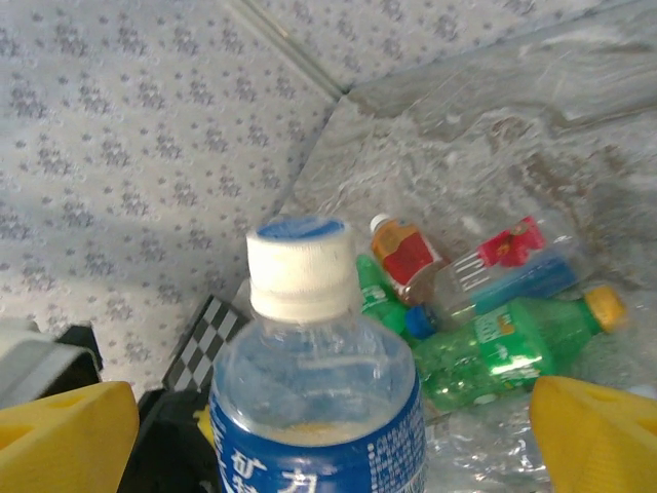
<question>Is the blue cap at x=423, y=326 inside a full-height crop that spans from the image's left edge to the gripper?</question>
<answer>no</answer>
<question>If a tape measure were stretched from the green bottle at x=528, y=339 to the blue cap at x=423, y=326, which way would it unroll in the image, left or right?</question>
<answer>left</answer>
<question>If I widen the canvas only on the side where the green bottle at x=528, y=339 lies relative to the gripper, do I extend the right or left edge?</question>
<answer>right</answer>
